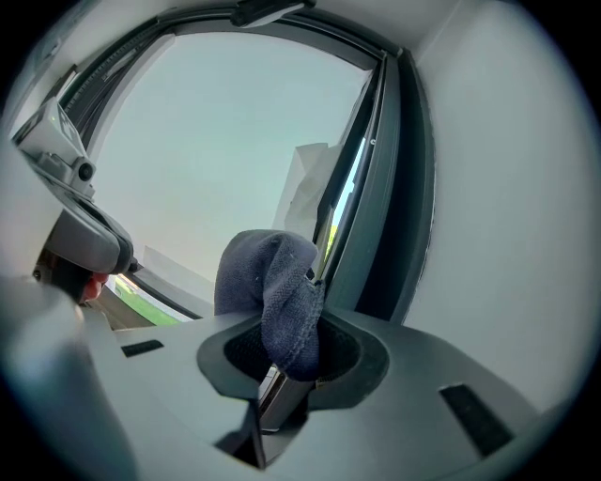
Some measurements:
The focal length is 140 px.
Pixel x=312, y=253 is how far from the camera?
About 93 mm from the camera.

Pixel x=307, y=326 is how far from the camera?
About 73 mm from the camera.

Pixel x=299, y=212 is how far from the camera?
About 219 mm from the camera.

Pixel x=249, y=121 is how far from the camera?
About 247 mm from the camera.

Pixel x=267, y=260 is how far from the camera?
About 95 mm from the camera.

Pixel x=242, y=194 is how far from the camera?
About 258 mm from the camera.

